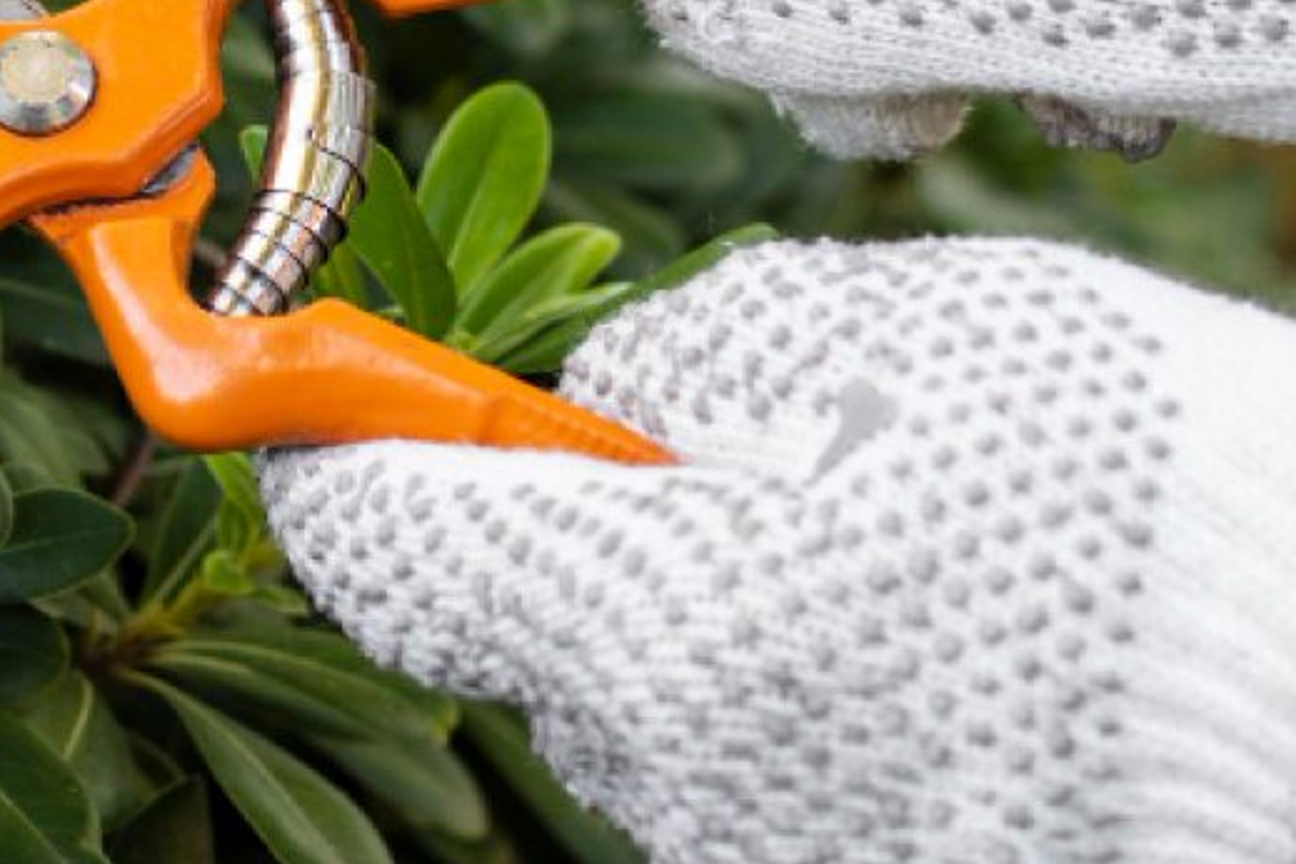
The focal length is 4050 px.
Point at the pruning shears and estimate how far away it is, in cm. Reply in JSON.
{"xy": [71, 146], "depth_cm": 51.8}
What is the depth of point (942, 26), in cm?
51.6
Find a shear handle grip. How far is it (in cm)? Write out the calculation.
Location: (290, 353)
Edges: (36, 228), (660, 463)
Span in the image = √((660 − 36)² + (463 − 228)²) = 667 px
True span ≈ 8.2 cm
Distance = focal length × true span ÷ span in the image = 4050 × 8.2 ÷ 667 = 49.8 cm
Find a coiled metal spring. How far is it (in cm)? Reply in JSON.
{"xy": [303, 138], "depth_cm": 51.1}
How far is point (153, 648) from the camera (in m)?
0.581
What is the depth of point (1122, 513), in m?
0.470
